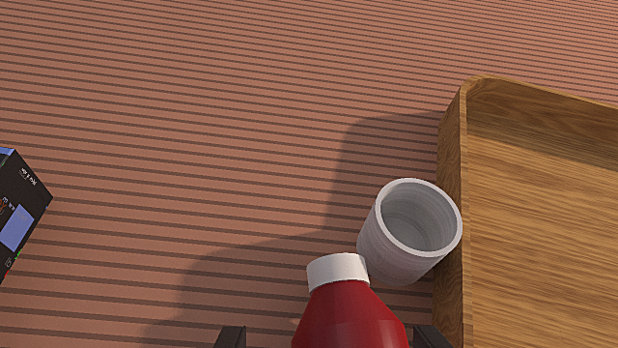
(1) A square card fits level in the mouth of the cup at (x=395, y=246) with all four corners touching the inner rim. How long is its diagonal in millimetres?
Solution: ~41 millimetres
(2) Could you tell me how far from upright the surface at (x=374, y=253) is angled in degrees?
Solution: ~1°
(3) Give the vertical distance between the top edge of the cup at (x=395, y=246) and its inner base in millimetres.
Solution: ~38 millimetres
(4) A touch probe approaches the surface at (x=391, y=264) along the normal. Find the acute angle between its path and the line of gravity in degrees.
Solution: ~89°
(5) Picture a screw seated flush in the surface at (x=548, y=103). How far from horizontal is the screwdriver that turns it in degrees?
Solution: ~0°
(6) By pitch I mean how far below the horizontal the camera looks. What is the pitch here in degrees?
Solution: ~54°
